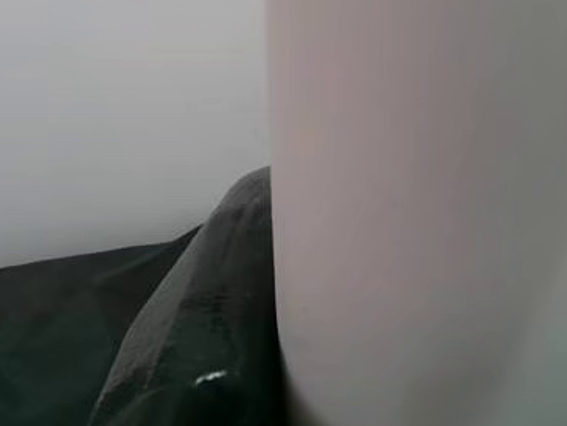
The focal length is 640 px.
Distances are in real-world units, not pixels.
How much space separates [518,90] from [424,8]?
0.034 ft

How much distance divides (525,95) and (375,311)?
2.3 cm

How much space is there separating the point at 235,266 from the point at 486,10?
3.6cm

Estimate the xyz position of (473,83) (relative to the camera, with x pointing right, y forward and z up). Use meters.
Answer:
(0.016, 0.050, 0.011)

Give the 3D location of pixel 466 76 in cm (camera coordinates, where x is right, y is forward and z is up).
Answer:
(1.5, 5.0, 1.1)

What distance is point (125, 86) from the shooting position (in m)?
0.556

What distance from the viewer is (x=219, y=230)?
72mm

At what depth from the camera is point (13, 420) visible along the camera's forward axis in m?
0.422

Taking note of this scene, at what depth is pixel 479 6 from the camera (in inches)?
1.85

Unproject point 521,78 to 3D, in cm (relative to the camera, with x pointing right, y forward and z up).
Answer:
(2.0, 4.9, 1.1)

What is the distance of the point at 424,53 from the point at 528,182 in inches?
0.59

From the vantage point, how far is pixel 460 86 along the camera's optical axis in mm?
51

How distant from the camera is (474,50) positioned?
0.049 m

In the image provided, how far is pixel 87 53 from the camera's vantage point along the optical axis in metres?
0.527

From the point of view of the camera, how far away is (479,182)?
0.055 meters

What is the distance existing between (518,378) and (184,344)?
3.0 centimetres

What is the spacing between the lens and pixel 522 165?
5.3cm
